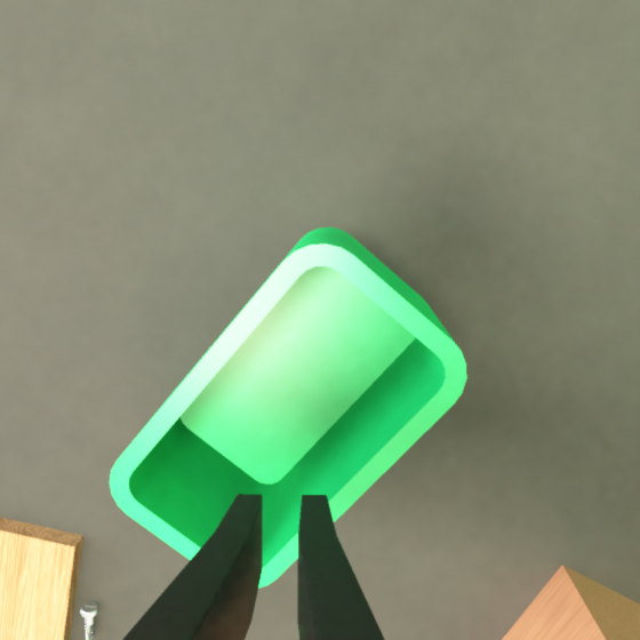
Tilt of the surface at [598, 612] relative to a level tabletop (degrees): 90
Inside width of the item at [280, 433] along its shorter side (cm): 6.4
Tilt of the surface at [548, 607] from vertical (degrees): 0
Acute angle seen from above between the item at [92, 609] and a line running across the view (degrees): 84
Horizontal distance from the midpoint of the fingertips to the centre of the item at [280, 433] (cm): 0.7
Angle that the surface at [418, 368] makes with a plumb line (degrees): 0
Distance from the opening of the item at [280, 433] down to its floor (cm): 6.4
